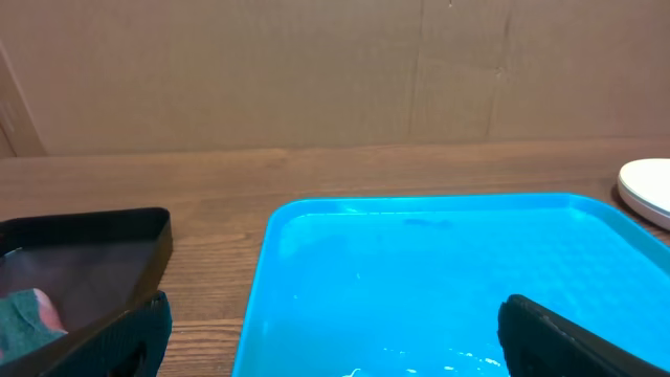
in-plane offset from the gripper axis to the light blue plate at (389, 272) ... Right 53 millimeters, then down 148 millimeters.
